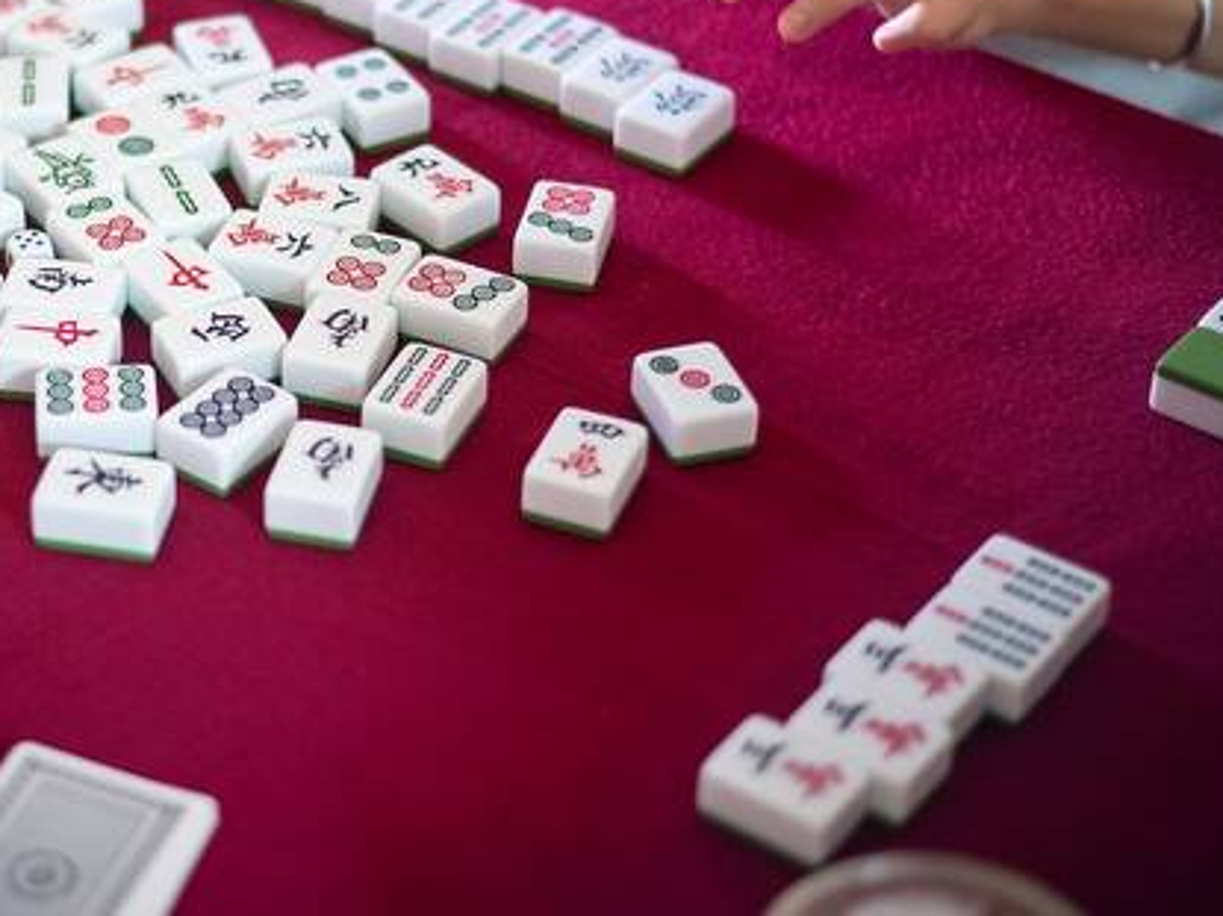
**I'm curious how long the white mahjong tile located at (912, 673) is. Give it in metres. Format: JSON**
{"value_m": 0.04}

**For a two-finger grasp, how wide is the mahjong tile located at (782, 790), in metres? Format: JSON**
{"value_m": 0.03}

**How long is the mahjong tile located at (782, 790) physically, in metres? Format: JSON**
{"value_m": 0.04}

